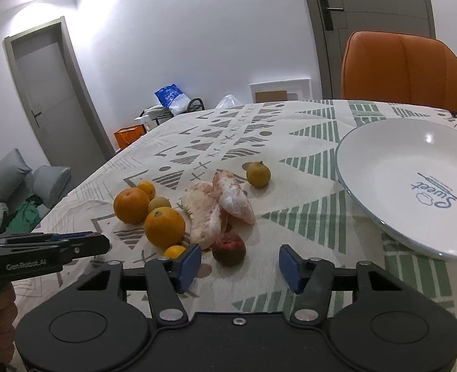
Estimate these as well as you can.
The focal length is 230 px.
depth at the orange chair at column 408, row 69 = 45.3 cm
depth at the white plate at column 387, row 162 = 19.7 cm
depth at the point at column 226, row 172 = 21.6 cm
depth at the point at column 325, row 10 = 104.2 cm
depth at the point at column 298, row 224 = 17.8 cm
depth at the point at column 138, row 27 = 158.3 cm
